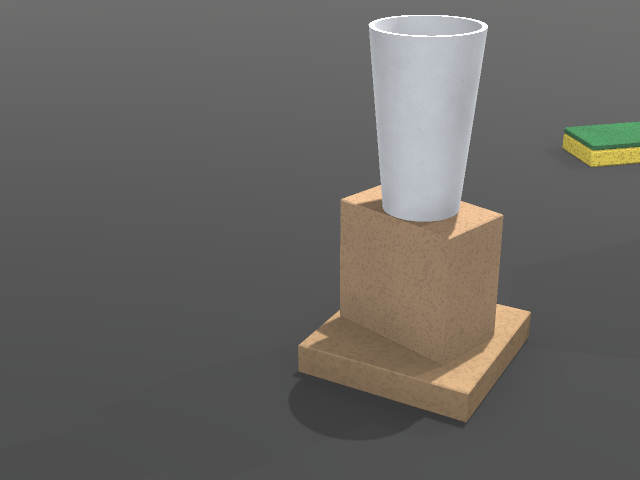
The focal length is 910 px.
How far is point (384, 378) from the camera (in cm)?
54.4
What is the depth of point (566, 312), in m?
0.647
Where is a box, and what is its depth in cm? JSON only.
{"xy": [420, 275], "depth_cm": 53.6}
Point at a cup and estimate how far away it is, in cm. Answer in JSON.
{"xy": [425, 109], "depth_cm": 50.0}
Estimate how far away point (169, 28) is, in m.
1.642
